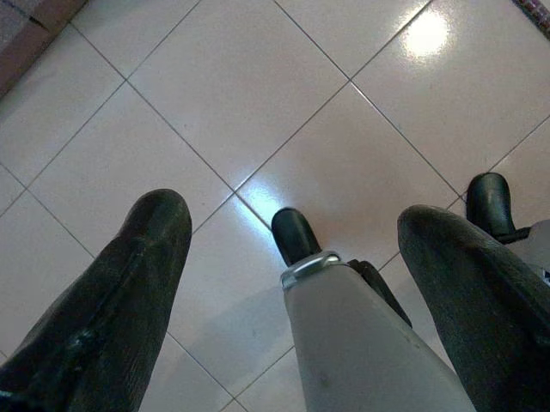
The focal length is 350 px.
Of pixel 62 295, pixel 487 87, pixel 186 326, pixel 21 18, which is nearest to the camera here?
pixel 62 295

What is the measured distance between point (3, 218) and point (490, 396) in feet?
2.792

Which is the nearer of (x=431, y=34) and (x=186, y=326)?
(x=431, y=34)

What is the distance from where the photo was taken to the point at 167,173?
25.90 inches

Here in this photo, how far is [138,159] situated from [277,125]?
270 millimetres

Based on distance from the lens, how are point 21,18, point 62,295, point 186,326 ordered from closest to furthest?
1. point 62,295
2. point 21,18
3. point 186,326

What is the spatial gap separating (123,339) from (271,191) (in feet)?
1.929

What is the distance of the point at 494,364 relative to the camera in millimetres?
65

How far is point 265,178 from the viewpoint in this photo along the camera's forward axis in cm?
64.6

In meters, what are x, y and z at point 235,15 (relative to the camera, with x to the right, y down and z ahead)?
(-0.076, -0.340, 0.617)

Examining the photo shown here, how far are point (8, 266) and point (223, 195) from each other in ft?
1.523

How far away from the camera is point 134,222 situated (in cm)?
8.2

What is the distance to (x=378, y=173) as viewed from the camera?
629 millimetres

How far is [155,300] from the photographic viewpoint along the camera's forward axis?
76mm

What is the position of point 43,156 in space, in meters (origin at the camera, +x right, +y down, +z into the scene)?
(-0.452, -0.094, 0.666)

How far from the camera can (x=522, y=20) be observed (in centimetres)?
58.3

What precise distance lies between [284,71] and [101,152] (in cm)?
37.7

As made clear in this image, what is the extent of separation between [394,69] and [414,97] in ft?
0.203

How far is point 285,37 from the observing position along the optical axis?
61.6 cm

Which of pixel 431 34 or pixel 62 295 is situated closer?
pixel 62 295

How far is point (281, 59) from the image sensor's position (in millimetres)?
621

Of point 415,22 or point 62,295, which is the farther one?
point 415,22

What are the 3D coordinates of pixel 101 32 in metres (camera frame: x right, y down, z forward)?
(-0.323, -0.319, 0.634)
